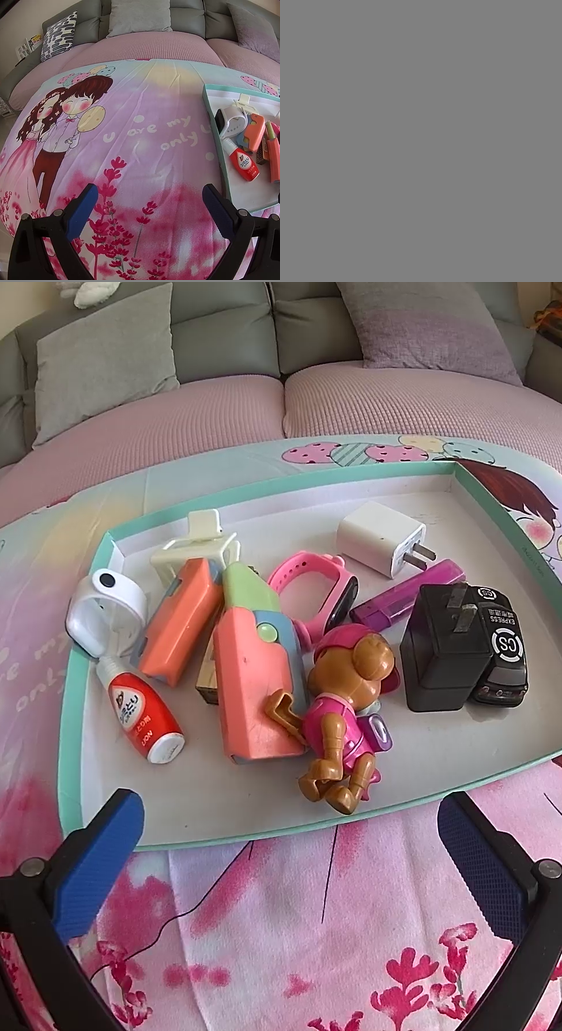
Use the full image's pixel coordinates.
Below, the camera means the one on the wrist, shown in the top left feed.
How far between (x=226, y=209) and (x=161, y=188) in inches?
4.13

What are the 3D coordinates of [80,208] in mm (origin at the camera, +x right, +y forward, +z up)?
(-42, 75, -46)

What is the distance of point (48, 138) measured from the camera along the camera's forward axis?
0.25 m

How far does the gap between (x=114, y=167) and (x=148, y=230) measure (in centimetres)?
9.9

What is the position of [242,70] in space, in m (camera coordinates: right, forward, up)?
(0.387, 0.342, 0.282)

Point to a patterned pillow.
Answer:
(58, 37)

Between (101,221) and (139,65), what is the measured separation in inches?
15.01

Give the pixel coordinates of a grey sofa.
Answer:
[188, 19]

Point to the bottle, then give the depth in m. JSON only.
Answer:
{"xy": [244, 163], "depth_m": 0.139}

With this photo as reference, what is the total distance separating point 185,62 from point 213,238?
420mm

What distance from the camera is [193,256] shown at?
10.3cm

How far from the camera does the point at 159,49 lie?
1.362 ft

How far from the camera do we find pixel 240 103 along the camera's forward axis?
7.34 inches

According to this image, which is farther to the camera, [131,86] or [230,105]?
[131,86]

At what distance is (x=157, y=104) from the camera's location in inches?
9.63

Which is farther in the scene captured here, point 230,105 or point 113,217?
point 230,105

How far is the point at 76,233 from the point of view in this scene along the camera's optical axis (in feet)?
0.20

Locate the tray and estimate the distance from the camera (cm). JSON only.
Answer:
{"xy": [208, 112], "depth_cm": 20.0}

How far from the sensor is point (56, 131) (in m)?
0.25

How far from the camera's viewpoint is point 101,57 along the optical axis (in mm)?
455

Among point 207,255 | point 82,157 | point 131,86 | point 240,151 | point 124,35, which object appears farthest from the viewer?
point 124,35

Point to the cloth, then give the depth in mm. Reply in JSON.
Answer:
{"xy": [128, 120], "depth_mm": 234}
